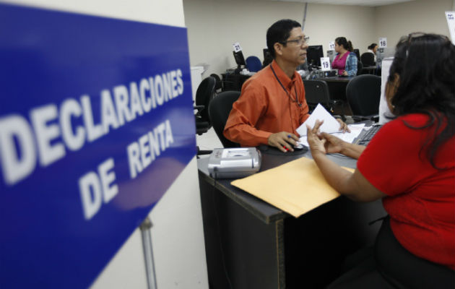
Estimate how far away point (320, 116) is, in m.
1.55
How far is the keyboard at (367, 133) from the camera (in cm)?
149.2
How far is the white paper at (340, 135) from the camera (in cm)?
152.0
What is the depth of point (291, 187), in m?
0.97
